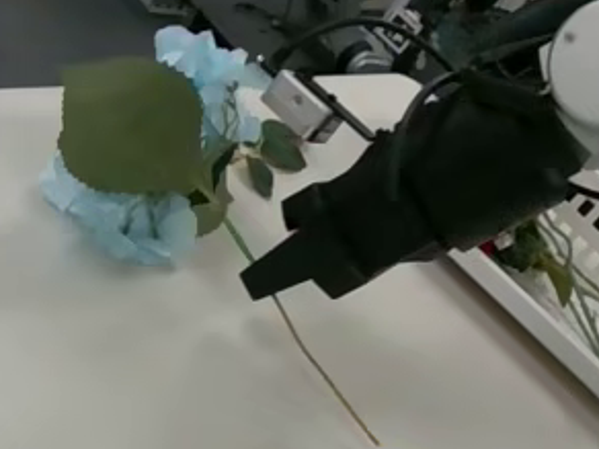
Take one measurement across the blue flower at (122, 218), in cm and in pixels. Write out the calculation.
Real size ≈ 9.8 cm
Endpoints: (45, 192), (194, 242)
Size in pixels = √((194 − 45)² + (242 − 192)²) = 157 px
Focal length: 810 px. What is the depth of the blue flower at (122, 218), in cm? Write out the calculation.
Depth = focal length × real size ÷ size in pixels = 810 × 9.8 ÷ 157 = 50.6 cm
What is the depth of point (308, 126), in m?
0.48
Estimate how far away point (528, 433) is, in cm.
65.7
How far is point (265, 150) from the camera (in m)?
0.73
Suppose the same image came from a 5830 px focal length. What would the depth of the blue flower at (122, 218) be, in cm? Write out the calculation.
Depth = focal length × real size ÷ size in pixels = 5830 × 9.8 ÷ 157 = 363.9 cm
